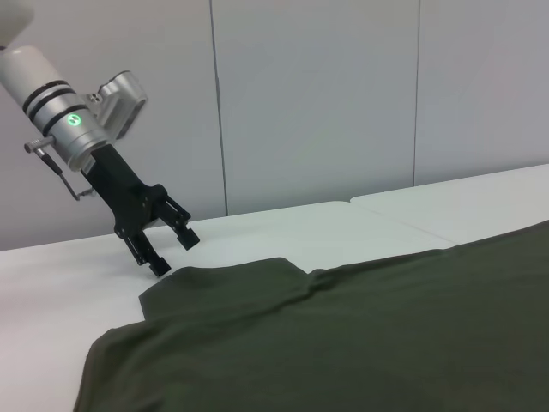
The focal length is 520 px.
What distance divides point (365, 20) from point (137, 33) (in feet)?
1.27

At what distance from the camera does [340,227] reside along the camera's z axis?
76.6cm

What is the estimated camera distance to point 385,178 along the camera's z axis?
1004mm

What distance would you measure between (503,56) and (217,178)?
2.003ft

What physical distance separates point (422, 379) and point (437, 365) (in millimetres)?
25

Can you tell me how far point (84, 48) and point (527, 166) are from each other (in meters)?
0.89

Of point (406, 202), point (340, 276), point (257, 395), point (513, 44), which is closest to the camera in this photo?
point (257, 395)

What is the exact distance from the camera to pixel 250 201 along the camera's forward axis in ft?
3.01

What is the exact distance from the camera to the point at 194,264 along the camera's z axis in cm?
64.3

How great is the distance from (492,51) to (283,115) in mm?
443

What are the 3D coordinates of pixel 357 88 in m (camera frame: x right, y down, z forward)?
(0.140, -0.214, 0.936)

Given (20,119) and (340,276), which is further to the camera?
(20,119)

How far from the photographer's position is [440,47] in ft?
3.19

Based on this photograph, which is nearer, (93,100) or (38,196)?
(93,100)

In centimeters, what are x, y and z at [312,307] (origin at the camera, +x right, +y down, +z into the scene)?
(3.2, 9.7, 50.4)

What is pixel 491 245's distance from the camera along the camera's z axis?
2.131 feet

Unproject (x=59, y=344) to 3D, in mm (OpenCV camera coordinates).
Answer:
(-197, 122, 469)

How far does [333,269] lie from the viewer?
0.58m

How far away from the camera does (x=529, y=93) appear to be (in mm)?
1065

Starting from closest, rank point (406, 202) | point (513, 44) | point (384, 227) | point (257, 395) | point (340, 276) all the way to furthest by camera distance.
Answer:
point (257, 395), point (340, 276), point (384, 227), point (406, 202), point (513, 44)

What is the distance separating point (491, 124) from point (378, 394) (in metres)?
0.83

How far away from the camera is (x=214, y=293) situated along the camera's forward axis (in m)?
0.55

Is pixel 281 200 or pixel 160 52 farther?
pixel 281 200
